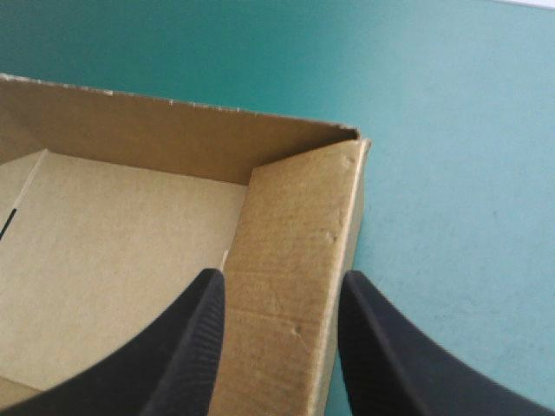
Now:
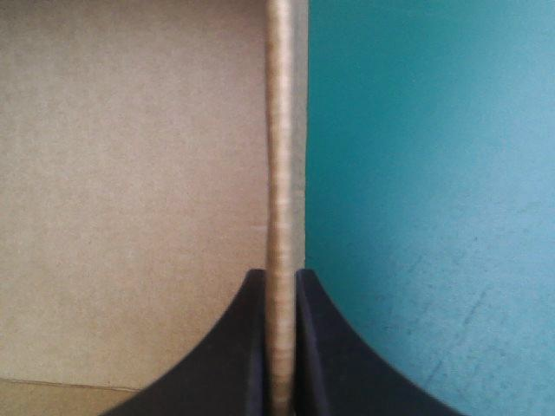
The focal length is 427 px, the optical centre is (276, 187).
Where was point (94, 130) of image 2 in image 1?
out of view
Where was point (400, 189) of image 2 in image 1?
hidden
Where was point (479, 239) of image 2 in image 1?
hidden
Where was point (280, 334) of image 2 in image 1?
moved
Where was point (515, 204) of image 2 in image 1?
hidden
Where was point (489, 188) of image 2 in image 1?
hidden
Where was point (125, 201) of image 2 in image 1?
out of view
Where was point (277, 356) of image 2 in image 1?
moved
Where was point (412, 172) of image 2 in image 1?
hidden
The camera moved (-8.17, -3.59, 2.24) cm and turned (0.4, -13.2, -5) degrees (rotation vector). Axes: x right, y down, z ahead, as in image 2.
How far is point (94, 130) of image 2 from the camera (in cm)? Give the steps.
Match in image 1: out of view, so can't triangulate
Depth by eye ≈ 18.0 cm
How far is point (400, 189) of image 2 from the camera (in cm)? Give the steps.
Match in image 1: hidden, so can't triangulate
Depth by eye ≈ 34.2 cm
